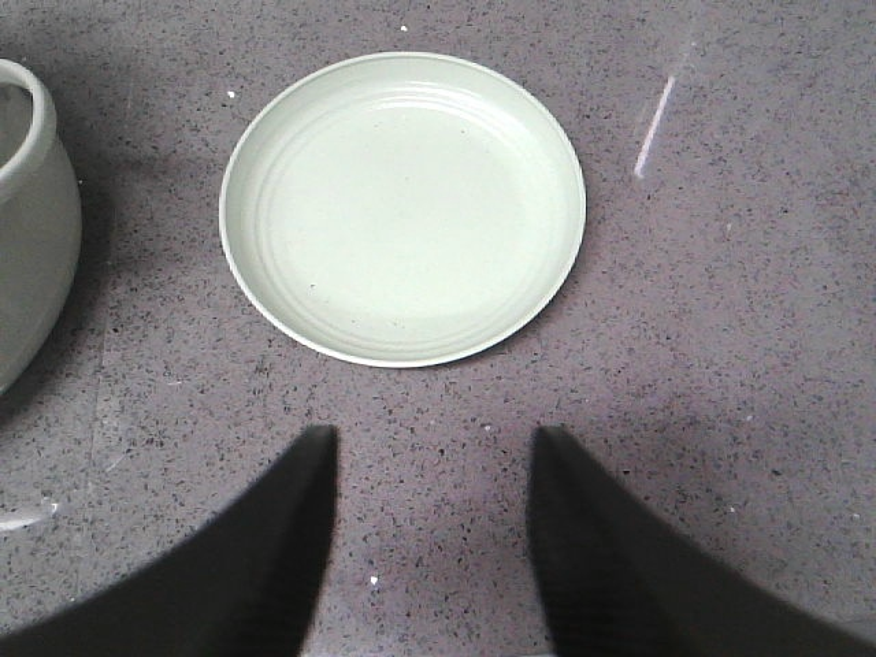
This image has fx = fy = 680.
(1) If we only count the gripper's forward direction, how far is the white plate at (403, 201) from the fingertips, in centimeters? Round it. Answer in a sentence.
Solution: The forward offset of the white plate at (403, 201) from the gripper's fingertips along the tool axis is 28 centimeters.
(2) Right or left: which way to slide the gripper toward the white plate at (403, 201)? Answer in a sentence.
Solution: For alignment with the white plate at (403, 201), the direction of travel is left.
